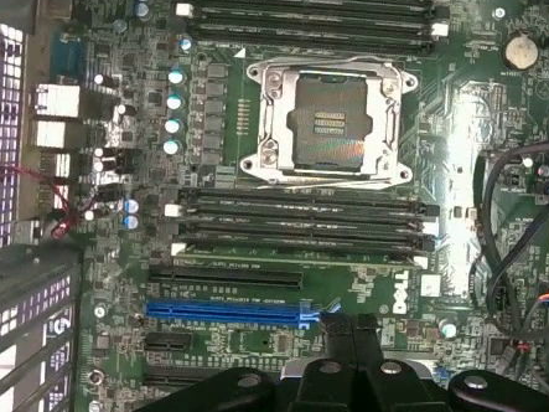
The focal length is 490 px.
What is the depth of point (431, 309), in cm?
29.8
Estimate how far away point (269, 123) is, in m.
0.292
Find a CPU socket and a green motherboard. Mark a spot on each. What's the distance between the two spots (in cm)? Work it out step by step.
CPU socket: pixel (329, 113), depth ≈ 29.4 cm
Green motherboard: pixel (300, 128), depth ≈ 29.3 cm
Gap in the image plane ≈ 1.9 cm
Depth gap = 29.4 - 29.3 = 0.1 cm
Distance = √(gap in the image plane² + depth gap²) = √(1.9² + 0.1²) = 1.9 cm
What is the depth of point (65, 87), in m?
0.262
